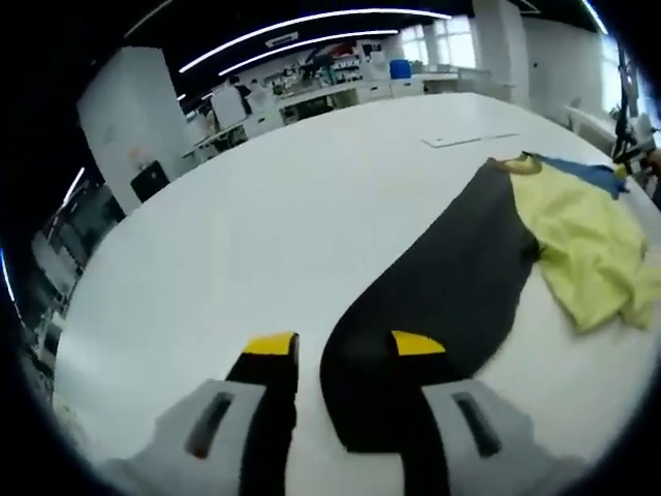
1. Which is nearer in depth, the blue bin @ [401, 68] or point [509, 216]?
Point [509, 216].
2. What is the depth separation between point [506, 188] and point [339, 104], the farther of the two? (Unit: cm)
Approximately 216.3 cm.
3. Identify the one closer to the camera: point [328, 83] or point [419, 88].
Point [419, 88].
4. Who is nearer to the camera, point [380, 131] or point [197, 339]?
Point [197, 339].
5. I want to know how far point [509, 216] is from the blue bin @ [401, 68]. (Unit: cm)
Approximately 254.2 cm.
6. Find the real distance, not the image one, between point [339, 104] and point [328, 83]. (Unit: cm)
Approximately 280.2 cm.
